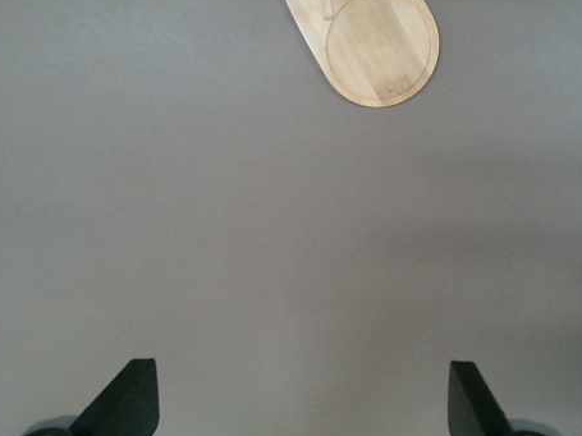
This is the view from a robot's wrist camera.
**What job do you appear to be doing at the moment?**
Unclear; nothing is being held.

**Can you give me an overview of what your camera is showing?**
I'm looking at a plain, greyish surface that is almost entirely empty. A light wooden item with a rounded end reaches in from the top edge, partly out of view. My two dark gripper fingers show at the bottom corners.

**Quick one: depth of the point at pixel (363, 33)? Tell me briefly.**
55.0 cm.

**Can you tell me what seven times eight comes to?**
Seven times eight is fifty-six.

**If I'm looking through this camera, how far away is the surface at (229, 218)? Tell me briefly.**
Approximately 63.3 cm.

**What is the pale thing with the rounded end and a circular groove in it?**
It looks like part of a wooden board or tray with a round recess.

**What's the camera's distance to the surface at (201, 420)? Tell me briefly.**
Around 71.3 cm.

